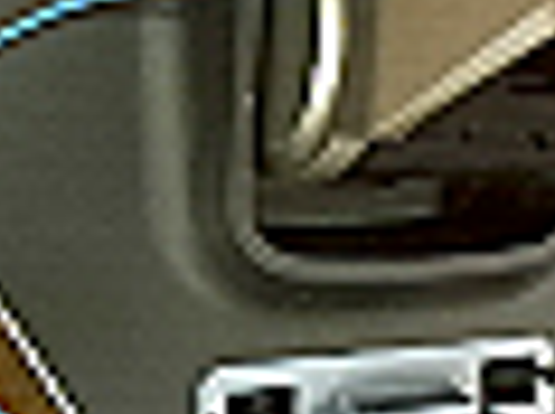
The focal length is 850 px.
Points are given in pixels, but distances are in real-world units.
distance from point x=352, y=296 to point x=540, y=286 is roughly 12.8 centimetres
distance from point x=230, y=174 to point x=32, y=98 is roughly 10.2 centimetres
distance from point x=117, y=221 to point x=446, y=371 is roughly 21.3 centimetres
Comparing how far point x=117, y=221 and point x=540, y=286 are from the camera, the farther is point x=540, y=286.
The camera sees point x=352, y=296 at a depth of 47.3 centimetres.
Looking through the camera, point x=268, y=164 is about 39.7 centimetres away.
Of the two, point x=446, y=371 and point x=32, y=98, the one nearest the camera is point x=32, y=98.
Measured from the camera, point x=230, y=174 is 41.5 centimetres away.
